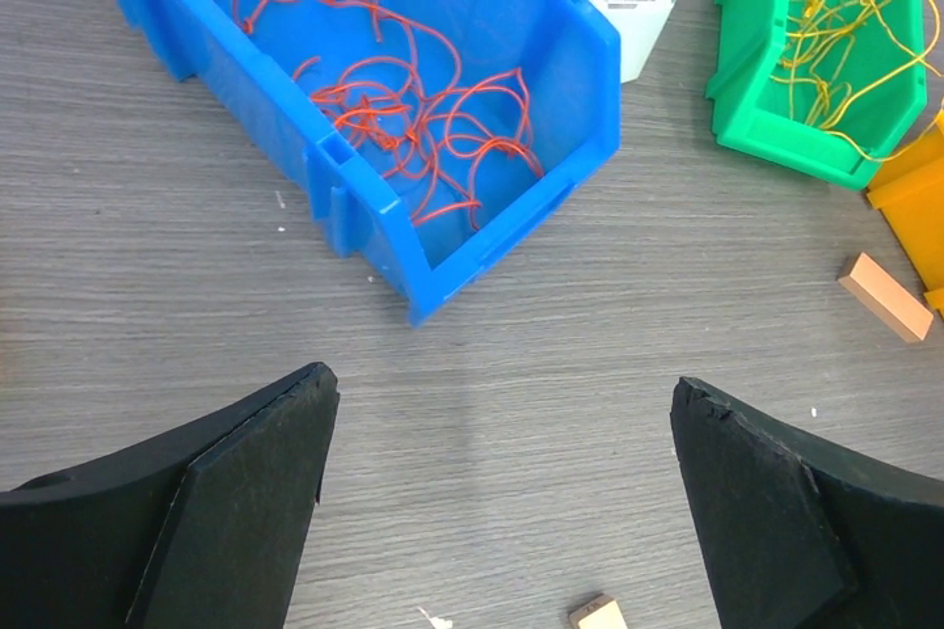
From the camera, how far is the blue bin at (547, 36)? Measure in mm. Number only.
288
left or right to line up w/ the blue bin at (547, 36)?
right
side-to-side offset of the orange bin at (940, 202) from fingertips
Measure in mm. Number only. Count right as positive.
+309
How far forward of the tool tip is the orange bin at (940, 202), along the tool axis? Measure in mm. Number only.
237
